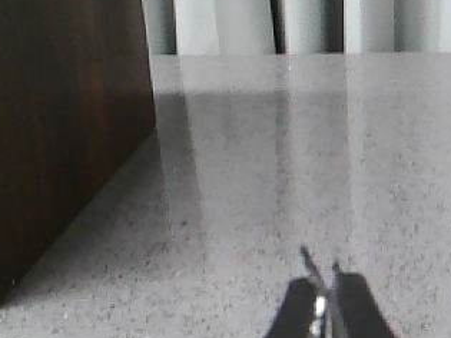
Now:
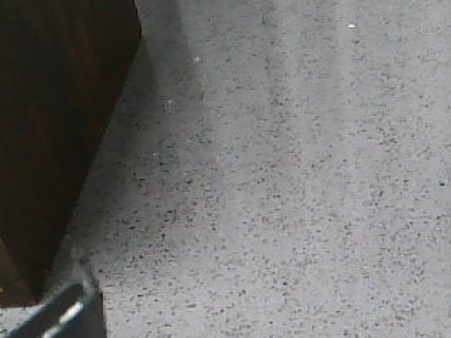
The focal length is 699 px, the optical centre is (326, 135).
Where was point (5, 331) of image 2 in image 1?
out of view
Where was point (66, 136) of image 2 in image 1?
[63, 159]
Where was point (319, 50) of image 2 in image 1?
[331, 139]
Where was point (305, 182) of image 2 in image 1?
[308, 226]
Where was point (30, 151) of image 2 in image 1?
[23, 142]
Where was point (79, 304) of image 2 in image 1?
on the gripper
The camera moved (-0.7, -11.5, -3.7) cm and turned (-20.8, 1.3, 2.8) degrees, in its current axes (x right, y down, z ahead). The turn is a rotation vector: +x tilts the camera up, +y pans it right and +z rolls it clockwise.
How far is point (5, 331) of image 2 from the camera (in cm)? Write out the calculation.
Same point in image 1: out of view, so can't triangulate
Depth by eye ≈ 33.9 cm
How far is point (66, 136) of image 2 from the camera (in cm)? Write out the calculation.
Same point in image 1: (63, 159)
Lens distortion: small
Corrected for the turn = (63, 159) rotated by (20.8, -1.3, -2.8) degrees = (25, -90)
Disparity in y = -90 - 136 = -226 px
Pixels from centre = -90 - 135 = -225 px
Depth = (focal length · move down - pixels from centre · move ahead) / disparity = (699 · (-11.5) - (-225) · (-3.7)) / (-226) = (-8038.5 - 832.5) / (-226) = -8871 / (-226) = 39.3 cm
